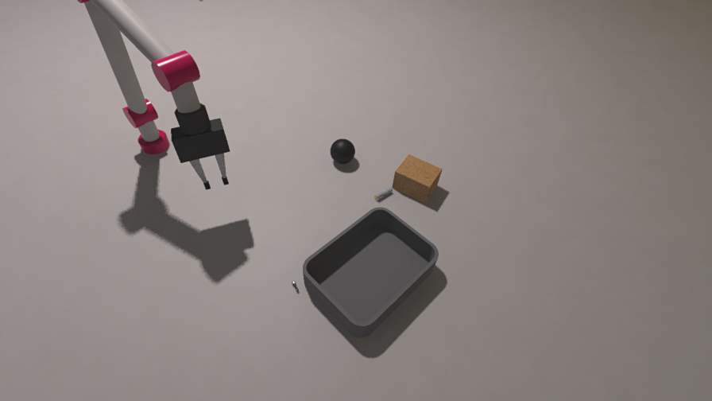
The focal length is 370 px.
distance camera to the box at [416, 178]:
90 cm
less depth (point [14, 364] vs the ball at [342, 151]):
point [14, 364]
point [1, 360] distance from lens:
64 cm
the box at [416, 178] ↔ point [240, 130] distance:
53 cm
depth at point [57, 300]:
72 cm
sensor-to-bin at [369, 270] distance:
79 cm
